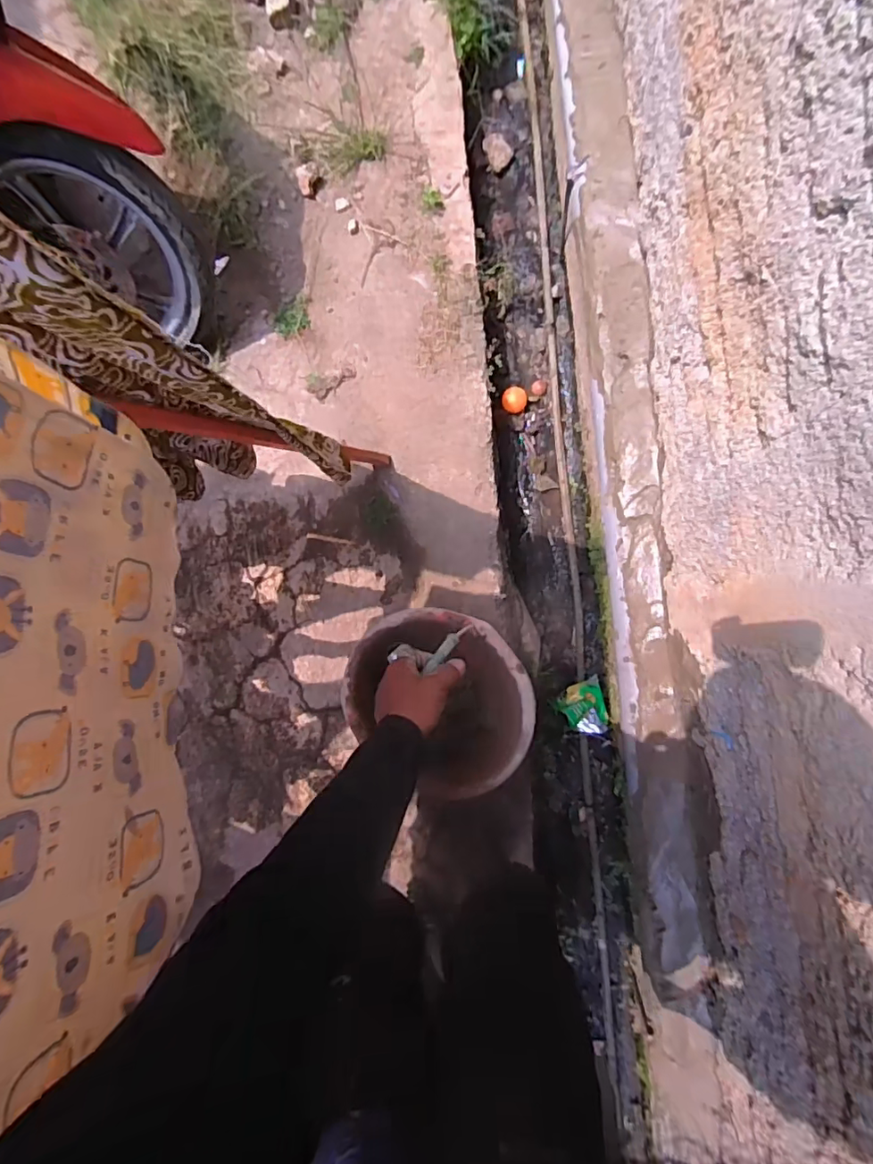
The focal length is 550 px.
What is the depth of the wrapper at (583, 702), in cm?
133.0
